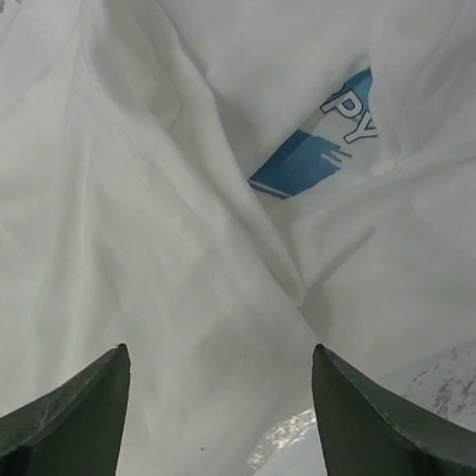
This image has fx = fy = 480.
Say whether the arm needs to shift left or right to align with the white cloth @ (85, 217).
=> Left
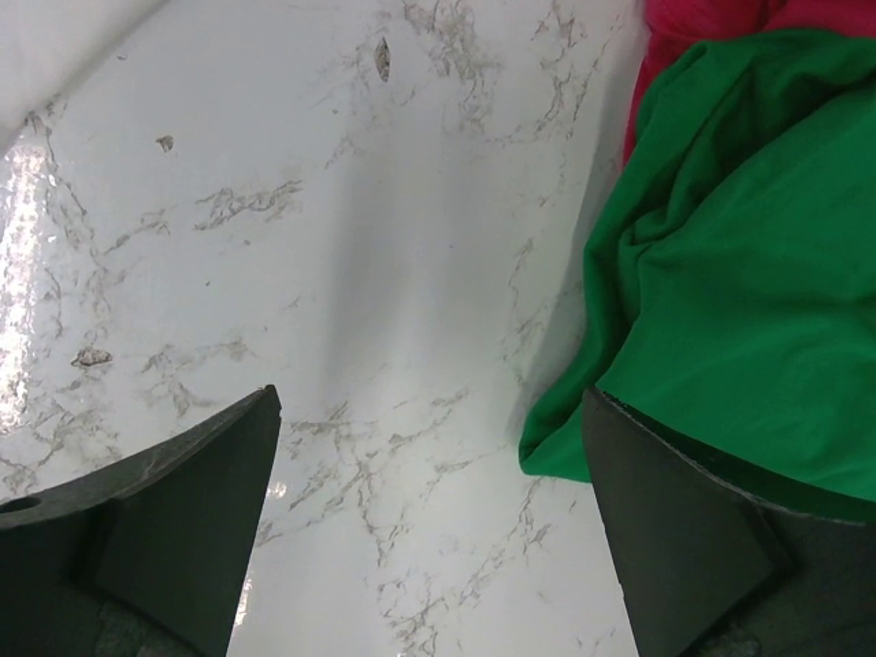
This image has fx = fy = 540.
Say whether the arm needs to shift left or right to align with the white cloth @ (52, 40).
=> Left
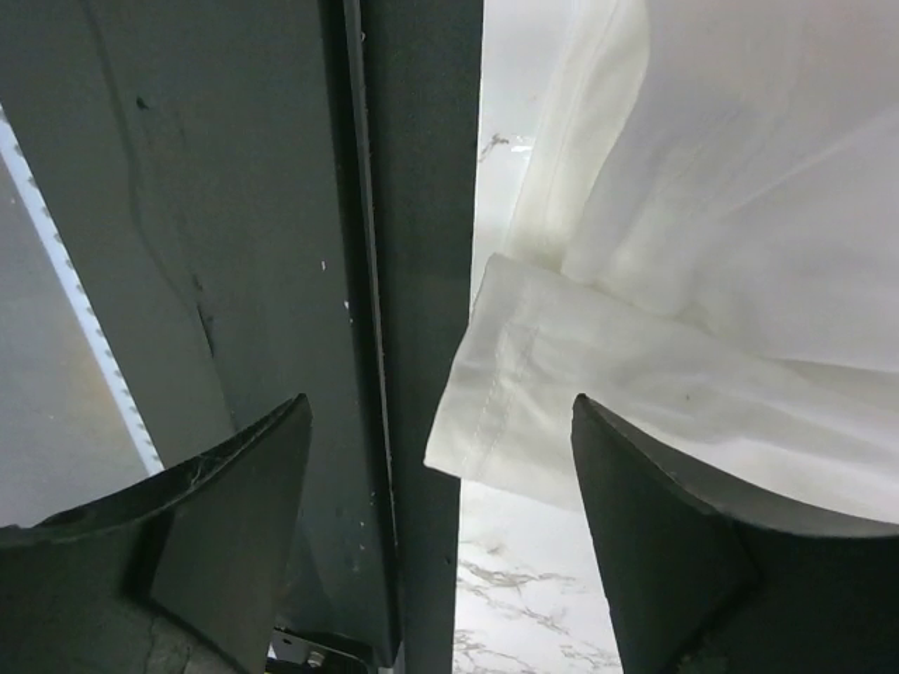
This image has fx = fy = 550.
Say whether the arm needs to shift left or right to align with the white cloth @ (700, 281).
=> Right
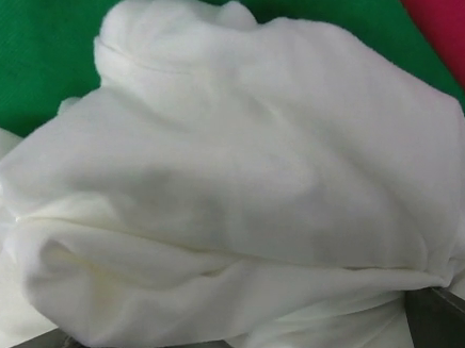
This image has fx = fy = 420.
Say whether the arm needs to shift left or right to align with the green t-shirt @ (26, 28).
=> Left
